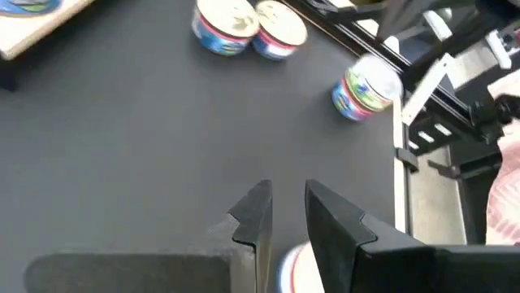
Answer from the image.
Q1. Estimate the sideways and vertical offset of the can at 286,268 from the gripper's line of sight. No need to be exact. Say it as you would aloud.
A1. One centimetre right, fifteen centimetres down

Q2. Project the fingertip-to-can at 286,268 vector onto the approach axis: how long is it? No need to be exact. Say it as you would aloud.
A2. Eleven centimetres

